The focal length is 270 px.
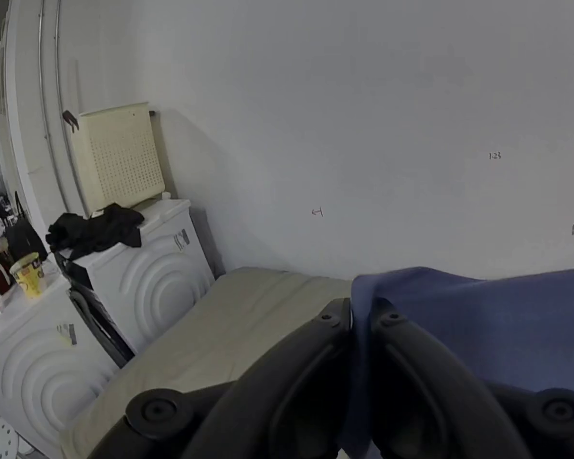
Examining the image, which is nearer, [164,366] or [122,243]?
[164,366]

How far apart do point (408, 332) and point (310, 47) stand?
0.942m

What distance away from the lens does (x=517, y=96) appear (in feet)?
1.729

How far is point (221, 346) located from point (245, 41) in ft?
3.563

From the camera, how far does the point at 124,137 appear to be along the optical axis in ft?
3.609

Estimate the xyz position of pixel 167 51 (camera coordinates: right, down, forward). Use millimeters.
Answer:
(-634, -807, 1080)

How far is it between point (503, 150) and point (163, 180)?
58.39 inches

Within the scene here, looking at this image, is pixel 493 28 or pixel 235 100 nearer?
pixel 493 28

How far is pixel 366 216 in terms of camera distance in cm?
96.7

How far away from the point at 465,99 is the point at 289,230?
0.844 m

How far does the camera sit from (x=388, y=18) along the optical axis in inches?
24.06

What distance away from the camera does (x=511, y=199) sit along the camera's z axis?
2.220 feet

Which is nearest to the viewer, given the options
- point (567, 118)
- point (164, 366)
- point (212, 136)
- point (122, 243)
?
point (567, 118)

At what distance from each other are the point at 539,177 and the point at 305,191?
0.845 m

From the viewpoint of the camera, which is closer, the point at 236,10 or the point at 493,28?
the point at 493,28

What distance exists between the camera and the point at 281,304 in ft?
3.346

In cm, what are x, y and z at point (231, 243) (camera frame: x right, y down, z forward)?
(-28.8, 7.6, 140.9)

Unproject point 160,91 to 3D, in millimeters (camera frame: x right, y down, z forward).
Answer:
(-682, -650, 1207)

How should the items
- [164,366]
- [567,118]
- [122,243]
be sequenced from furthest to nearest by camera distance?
[122,243] > [164,366] > [567,118]

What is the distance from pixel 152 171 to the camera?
126.8 centimetres

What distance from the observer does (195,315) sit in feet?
3.391

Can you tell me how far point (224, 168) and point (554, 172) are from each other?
4.236ft

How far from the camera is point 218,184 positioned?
126.5 cm
